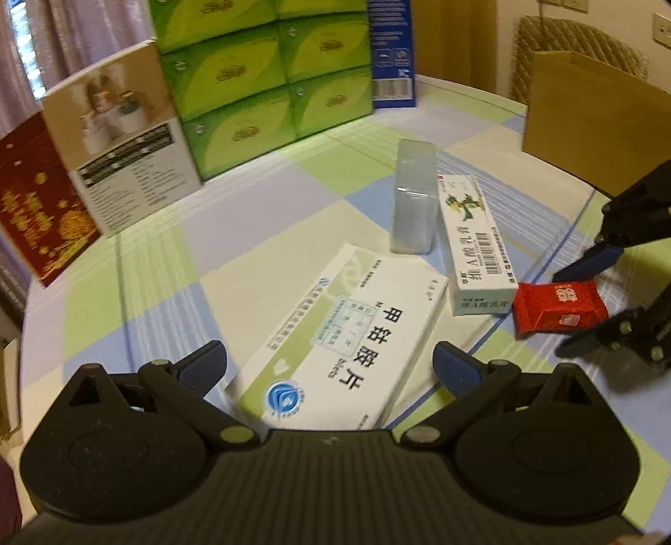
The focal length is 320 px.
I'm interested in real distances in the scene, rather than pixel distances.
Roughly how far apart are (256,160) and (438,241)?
0.803 ft

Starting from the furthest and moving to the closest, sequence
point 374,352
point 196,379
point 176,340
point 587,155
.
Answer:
1. point 587,155
2. point 176,340
3. point 374,352
4. point 196,379

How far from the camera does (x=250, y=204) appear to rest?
0.30 meters

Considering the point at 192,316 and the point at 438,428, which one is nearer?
the point at 438,428

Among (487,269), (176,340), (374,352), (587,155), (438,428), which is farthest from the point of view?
(587,155)

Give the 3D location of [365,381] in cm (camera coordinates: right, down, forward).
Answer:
(1.4, 5.1, 14.4)

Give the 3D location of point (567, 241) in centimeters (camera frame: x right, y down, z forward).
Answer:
(20.2, -2.6, 22.2)

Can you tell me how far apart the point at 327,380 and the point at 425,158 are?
0.17 metres

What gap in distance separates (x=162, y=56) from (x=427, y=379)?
14.00 inches

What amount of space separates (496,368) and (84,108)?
14.38 inches

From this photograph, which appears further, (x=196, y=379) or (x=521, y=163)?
(x=521, y=163)

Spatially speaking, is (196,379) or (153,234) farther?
(153,234)

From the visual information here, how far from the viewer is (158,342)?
0.20m

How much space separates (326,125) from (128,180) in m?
0.26

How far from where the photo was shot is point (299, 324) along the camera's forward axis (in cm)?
16.9

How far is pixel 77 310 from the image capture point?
225 mm

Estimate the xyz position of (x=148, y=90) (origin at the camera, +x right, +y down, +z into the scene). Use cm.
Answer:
(-18.4, -18.0, 23.7)

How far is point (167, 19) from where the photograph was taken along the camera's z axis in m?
0.20

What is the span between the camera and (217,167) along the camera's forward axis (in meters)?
0.34

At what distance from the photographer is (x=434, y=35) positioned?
573 millimetres

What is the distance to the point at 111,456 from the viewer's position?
0.04 meters

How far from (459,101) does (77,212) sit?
584mm

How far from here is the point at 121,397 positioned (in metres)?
0.07
